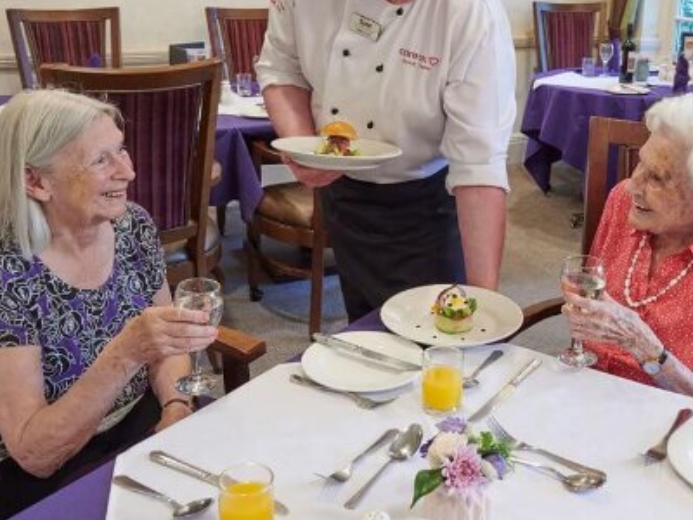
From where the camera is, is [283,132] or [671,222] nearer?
[671,222]

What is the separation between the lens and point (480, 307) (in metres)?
1.57

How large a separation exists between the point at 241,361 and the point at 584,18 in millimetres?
4378

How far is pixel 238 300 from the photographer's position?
360cm

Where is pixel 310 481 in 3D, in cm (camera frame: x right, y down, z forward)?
(-4, 28, 112)

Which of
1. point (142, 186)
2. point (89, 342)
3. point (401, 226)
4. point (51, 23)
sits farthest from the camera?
point (51, 23)

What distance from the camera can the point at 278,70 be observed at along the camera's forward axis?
2115 millimetres

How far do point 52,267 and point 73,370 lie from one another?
0.18 metres

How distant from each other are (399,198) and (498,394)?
78 centimetres

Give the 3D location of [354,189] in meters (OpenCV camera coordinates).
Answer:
(0.02, -0.17, 2.05)

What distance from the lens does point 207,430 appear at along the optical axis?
1.24m

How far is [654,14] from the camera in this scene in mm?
5561

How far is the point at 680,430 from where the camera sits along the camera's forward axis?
1186mm

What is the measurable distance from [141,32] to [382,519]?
406 cm

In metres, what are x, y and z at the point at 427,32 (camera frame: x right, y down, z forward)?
(0.17, -0.48, 1.77)

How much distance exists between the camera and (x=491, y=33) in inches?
68.8

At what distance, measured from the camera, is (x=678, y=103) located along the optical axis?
5.31 feet

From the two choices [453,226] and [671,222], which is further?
[453,226]

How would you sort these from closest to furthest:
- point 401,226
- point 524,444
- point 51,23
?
point 524,444, point 401,226, point 51,23

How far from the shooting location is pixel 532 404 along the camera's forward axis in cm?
129

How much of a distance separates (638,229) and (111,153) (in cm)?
100

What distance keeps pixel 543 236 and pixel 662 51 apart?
2125 mm

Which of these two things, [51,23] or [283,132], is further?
[51,23]
